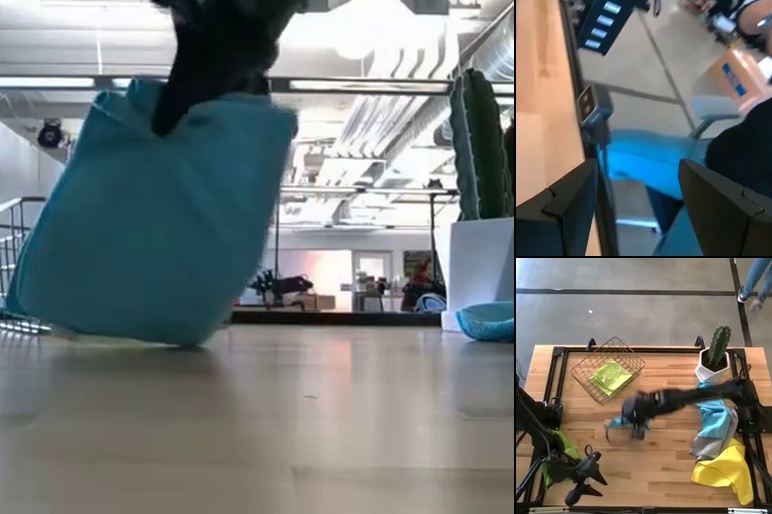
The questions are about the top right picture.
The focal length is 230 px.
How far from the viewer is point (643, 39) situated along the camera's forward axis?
101.35 inches

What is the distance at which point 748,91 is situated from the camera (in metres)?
2.552

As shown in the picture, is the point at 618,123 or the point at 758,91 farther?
the point at 758,91

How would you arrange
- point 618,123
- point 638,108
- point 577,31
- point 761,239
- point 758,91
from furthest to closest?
point 758,91, point 638,108, point 618,123, point 577,31, point 761,239

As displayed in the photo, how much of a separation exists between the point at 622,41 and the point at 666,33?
3.198 feet

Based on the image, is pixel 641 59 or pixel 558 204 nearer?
pixel 558 204

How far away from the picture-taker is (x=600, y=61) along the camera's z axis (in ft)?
6.186

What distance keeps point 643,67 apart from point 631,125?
811 mm

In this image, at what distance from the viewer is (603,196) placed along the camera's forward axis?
0.910 feet

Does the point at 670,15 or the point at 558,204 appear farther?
the point at 670,15

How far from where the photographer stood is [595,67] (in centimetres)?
179.9

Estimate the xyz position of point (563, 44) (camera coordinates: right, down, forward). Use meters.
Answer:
(-0.143, -0.148, 0.396)

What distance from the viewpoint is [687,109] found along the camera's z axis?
2197 millimetres

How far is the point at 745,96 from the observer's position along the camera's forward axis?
2.573 meters

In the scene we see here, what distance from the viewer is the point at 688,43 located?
3247 millimetres

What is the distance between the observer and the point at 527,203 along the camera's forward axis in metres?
0.061

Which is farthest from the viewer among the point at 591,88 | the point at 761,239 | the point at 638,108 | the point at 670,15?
the point at 670,15

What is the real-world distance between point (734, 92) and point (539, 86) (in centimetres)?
263.4

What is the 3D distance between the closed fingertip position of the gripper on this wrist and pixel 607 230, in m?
0.180

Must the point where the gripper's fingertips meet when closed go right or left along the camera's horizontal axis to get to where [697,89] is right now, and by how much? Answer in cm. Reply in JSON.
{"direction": "right", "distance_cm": 57.1}

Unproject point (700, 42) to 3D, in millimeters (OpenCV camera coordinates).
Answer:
(833, -1282, 3545)

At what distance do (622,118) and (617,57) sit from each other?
2.363ft

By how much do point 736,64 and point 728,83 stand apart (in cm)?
22.1

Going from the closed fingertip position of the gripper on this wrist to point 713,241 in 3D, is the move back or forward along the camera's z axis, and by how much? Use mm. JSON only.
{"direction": "back", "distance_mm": 31}

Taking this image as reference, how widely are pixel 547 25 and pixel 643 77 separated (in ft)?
5.728

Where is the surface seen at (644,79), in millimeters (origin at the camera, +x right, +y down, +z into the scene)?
(-3, -434, 2101)

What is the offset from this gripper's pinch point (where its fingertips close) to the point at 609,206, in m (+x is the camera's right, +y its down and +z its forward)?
(-0.041, 0.075, 0.164)
